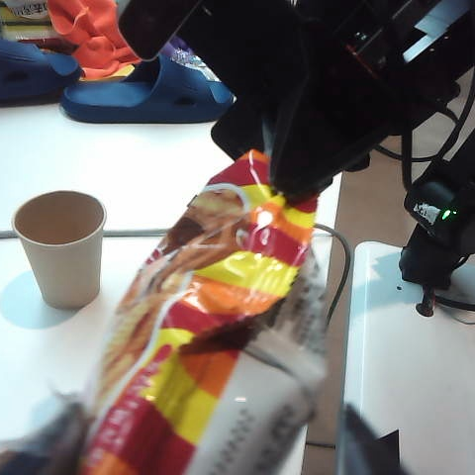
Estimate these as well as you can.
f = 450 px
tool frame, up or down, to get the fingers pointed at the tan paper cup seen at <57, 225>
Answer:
Down.
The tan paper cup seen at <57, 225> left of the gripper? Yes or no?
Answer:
Yes.
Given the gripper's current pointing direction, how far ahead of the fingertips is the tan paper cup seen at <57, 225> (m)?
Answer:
0.309 m.
